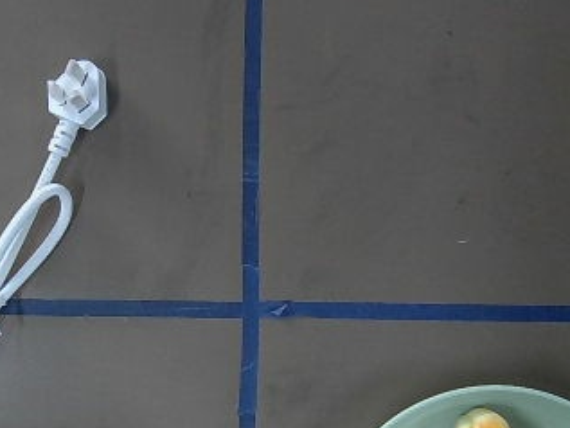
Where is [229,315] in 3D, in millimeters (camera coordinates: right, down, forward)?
(-33, 61, 493)

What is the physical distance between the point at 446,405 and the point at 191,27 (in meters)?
0.267

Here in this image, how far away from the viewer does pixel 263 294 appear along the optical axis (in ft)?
1.623

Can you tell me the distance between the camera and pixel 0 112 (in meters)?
0.490

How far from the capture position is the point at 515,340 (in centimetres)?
50.1

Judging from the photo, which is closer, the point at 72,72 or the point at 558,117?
the point at 72,72

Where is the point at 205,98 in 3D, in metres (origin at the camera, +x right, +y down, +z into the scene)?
(-0.047, -0.068, 0.496)

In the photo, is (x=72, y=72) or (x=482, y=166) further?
(x=482, y=166)

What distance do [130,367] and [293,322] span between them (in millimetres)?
102

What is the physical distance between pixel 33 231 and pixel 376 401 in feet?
0.751

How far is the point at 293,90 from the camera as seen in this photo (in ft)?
1.639

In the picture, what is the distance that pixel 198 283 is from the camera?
1.617ft

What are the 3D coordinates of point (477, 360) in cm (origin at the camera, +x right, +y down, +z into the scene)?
(11.5, 8.8, 50.0)

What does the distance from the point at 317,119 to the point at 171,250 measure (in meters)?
0.116

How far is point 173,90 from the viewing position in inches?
19.51

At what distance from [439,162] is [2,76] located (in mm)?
263

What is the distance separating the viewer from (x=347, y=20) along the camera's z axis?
502 mm

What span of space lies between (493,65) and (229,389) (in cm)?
24.7

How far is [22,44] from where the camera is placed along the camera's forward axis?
49.1 cm

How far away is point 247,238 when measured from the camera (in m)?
0.495
